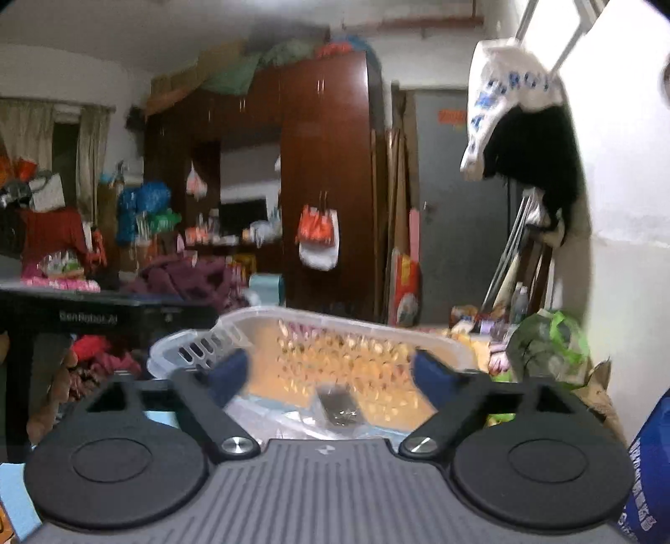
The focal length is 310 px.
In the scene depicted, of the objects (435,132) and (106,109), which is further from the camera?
(106,109)

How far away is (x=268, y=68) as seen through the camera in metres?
2.262

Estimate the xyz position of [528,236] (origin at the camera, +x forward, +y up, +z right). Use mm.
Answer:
(1398, 231, 1031)

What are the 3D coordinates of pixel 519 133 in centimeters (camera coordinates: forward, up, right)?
(87.6, 52.3, 66.8)

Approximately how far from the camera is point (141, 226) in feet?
8.715

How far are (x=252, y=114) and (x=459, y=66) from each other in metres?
1.930

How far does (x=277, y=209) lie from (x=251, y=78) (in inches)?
50.78

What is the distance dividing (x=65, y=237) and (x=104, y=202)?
73.4 centimetres

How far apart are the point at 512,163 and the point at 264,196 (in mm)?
2450

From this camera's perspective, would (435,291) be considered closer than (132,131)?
Yes

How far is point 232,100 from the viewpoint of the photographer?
2449 millimetres

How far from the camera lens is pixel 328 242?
2333mm

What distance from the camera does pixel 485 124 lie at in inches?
33.72

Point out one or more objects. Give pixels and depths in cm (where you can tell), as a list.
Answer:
- blue bag [653, 469]
- brown wardrobe [327, 176]: 231.1 cm
- black box [88, 316]
- small dark packet [340, 405]

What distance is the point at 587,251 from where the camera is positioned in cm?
81.2

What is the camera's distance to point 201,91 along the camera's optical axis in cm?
253.4

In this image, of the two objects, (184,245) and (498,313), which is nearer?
(498,313)

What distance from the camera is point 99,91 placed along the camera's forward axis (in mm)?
2416
